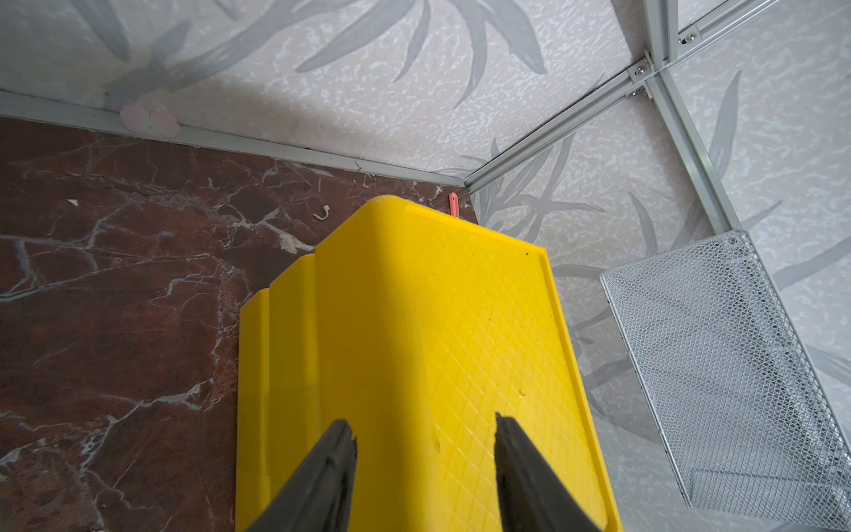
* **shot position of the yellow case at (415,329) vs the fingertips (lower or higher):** higher
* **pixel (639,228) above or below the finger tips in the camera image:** above
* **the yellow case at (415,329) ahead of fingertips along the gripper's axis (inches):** 1.5
